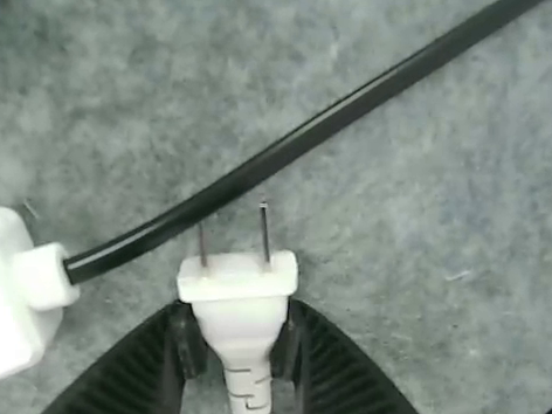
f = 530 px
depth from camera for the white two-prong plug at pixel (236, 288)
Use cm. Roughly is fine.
Approximately 10 cm.
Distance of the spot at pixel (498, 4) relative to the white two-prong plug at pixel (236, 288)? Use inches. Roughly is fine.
Approximately 3 in.
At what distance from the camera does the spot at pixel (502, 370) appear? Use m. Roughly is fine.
Approximately 0.13 m.
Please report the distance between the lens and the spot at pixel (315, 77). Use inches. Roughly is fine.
Approximately 4 in.
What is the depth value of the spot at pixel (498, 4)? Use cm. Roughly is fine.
Approximately 11 cm.
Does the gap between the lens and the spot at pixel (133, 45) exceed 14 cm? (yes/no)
No.
